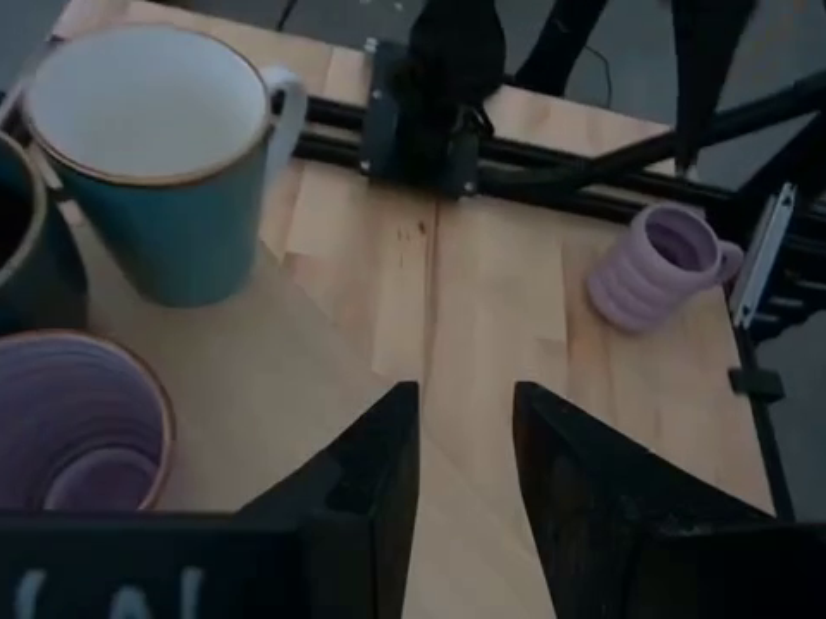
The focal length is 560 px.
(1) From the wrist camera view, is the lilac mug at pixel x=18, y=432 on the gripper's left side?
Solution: yes
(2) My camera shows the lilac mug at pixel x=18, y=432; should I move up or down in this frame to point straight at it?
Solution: down
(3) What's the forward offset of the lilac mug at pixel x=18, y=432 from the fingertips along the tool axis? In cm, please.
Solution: 9.0
